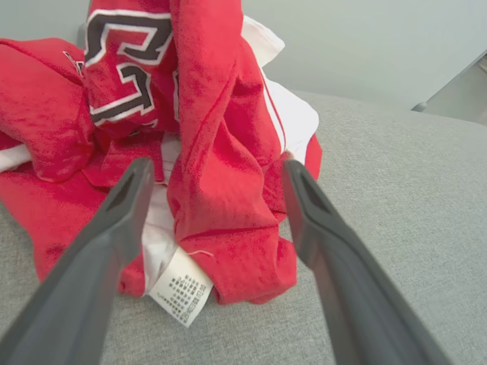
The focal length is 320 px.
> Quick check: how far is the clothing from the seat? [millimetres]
307 millimetres
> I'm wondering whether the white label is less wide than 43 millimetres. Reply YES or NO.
YES
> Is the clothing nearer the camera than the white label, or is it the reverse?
the clothing
